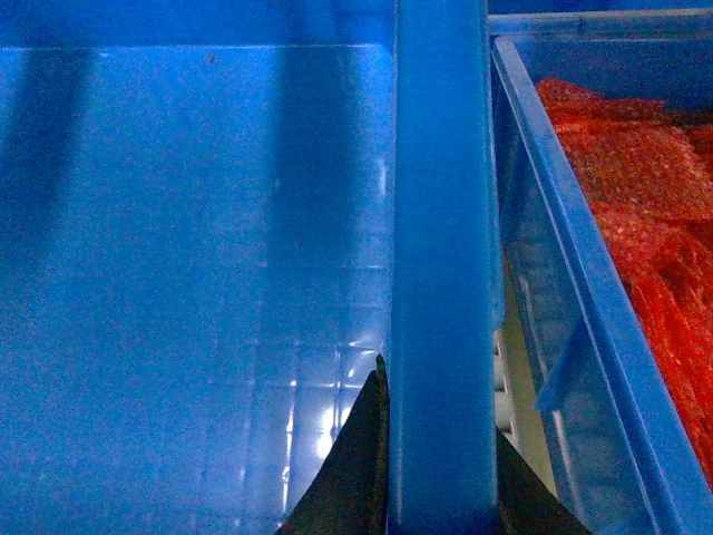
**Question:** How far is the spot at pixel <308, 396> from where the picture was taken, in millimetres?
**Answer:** 225 millimetres

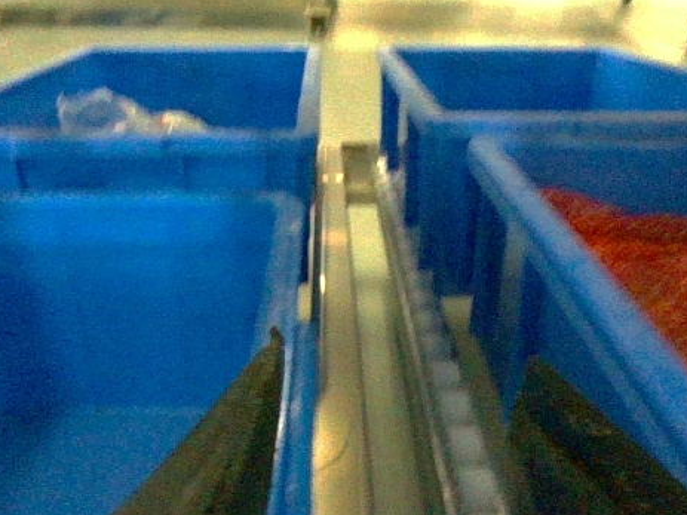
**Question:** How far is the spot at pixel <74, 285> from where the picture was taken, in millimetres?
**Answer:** 350 millimetres

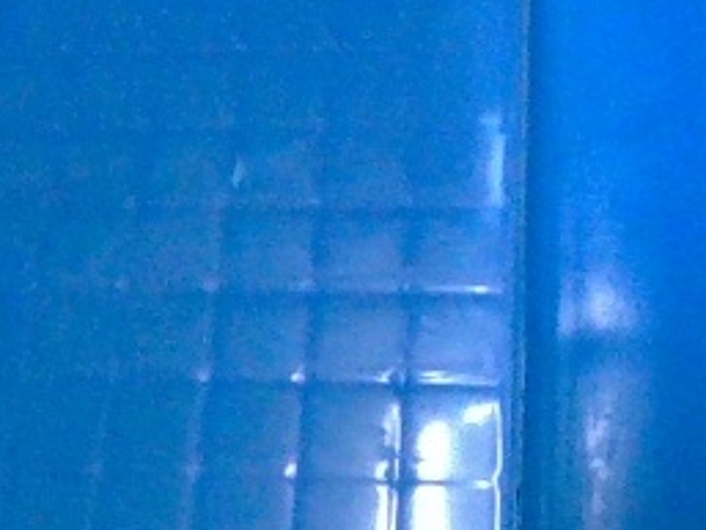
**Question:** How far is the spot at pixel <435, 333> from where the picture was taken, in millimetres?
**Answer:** 250 millimetres

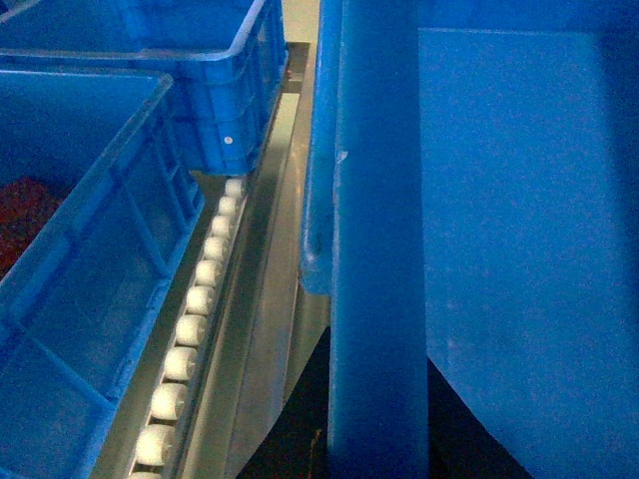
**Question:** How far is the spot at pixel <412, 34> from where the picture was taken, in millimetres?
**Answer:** 81 millimetres

